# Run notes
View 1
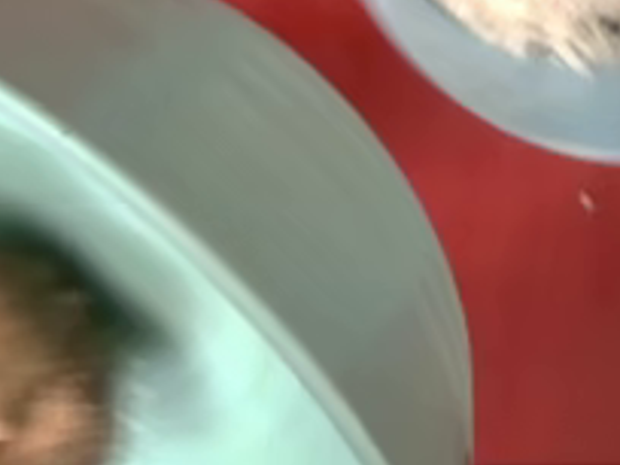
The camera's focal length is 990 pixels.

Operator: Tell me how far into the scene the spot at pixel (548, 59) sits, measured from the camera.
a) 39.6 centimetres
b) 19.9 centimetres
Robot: b)
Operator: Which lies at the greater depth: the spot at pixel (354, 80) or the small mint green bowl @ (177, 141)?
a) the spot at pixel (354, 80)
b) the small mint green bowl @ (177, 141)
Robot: a)
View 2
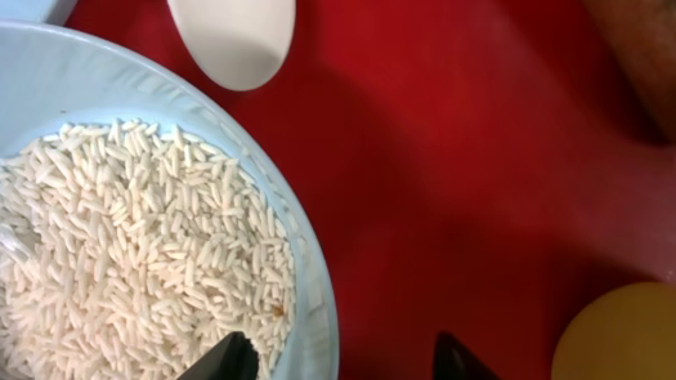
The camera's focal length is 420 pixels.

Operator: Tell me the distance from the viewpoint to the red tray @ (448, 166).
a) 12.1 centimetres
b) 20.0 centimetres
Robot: a)
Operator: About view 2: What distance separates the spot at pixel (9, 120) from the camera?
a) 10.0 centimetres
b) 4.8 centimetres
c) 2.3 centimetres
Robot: a)
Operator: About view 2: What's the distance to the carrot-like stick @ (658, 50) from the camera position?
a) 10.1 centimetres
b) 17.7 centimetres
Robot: a)
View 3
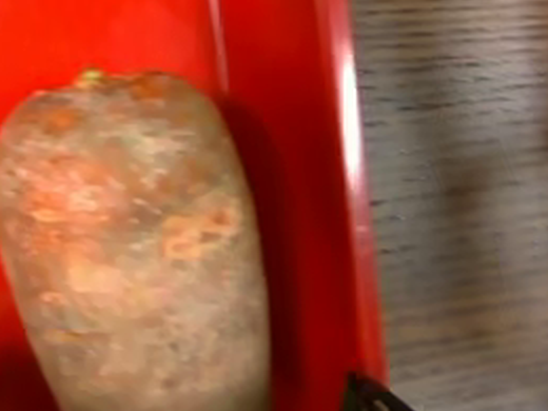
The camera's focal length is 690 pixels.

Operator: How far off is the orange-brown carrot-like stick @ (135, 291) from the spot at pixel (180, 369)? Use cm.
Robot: 1.1 centimetres
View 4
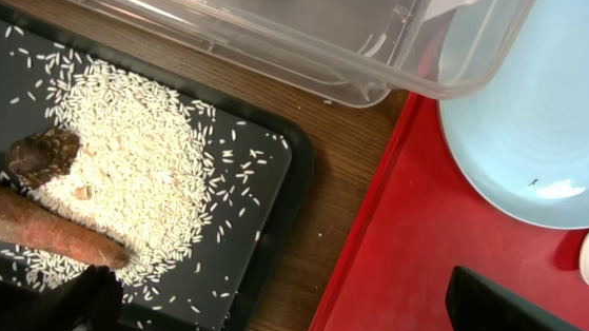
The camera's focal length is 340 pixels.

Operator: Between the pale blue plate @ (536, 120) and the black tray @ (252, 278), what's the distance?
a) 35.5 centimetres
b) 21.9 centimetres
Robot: b)
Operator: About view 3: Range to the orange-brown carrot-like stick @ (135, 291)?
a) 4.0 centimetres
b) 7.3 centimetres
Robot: b)
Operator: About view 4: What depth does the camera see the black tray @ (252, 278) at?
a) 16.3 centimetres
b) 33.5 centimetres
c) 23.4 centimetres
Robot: c)
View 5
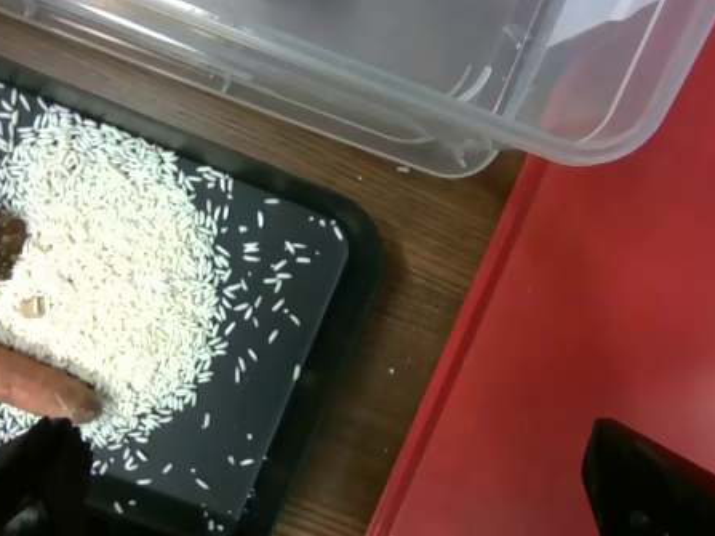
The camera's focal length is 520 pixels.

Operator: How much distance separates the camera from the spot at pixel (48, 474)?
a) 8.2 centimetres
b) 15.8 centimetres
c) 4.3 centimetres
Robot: a)
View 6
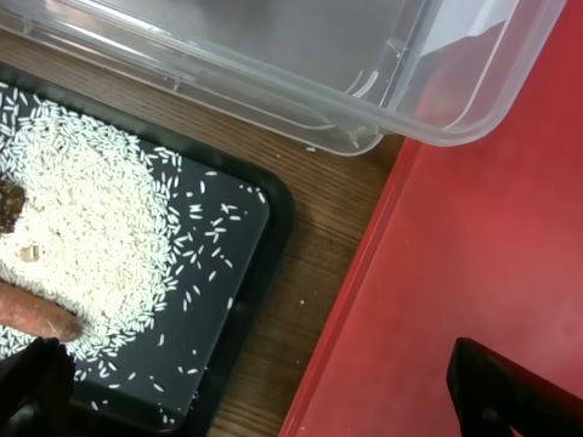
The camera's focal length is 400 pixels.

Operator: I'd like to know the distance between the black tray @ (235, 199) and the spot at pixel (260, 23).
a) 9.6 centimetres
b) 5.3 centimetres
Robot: a)
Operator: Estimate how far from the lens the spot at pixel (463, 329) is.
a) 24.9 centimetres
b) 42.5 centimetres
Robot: a)
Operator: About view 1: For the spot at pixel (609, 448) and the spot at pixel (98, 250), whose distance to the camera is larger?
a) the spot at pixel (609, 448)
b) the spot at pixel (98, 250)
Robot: a)
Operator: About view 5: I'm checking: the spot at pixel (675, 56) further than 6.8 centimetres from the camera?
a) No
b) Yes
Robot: b)
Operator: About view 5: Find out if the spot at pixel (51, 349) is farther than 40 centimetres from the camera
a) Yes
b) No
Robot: b)
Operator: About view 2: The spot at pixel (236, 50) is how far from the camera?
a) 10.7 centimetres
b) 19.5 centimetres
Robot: a)
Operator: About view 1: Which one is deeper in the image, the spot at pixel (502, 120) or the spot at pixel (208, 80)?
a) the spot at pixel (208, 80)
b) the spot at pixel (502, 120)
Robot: b)
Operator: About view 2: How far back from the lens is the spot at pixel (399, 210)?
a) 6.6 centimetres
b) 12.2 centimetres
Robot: b)
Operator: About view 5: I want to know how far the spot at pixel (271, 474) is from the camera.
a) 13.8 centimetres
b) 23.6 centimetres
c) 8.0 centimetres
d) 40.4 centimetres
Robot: b)
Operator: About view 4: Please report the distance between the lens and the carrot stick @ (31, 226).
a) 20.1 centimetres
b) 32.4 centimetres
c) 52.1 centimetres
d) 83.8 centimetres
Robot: a)
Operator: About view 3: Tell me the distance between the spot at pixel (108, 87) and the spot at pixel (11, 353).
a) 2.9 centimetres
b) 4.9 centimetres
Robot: b)
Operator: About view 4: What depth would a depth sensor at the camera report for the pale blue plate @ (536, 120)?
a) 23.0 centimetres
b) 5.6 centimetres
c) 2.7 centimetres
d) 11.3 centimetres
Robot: a)
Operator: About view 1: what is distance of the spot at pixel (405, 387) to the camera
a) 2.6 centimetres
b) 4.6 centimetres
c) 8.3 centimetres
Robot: c)
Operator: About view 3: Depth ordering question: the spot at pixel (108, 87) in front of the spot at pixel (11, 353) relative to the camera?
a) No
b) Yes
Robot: b)
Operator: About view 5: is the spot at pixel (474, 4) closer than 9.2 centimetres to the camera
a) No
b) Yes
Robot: a)
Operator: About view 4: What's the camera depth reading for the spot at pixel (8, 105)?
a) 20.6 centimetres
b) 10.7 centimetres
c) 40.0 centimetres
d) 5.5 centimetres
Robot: a)
